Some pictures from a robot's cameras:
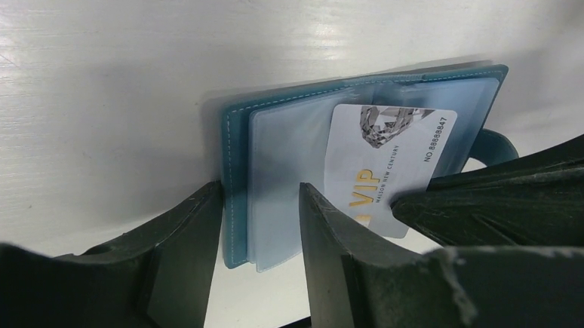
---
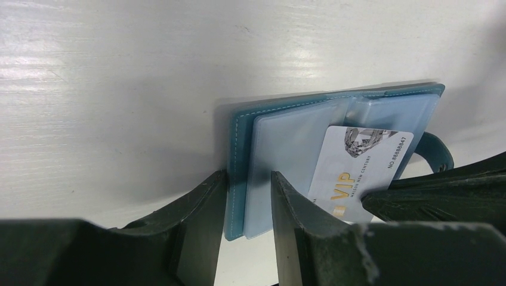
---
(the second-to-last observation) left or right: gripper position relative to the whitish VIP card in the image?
left

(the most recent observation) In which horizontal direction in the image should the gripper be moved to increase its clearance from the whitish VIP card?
left

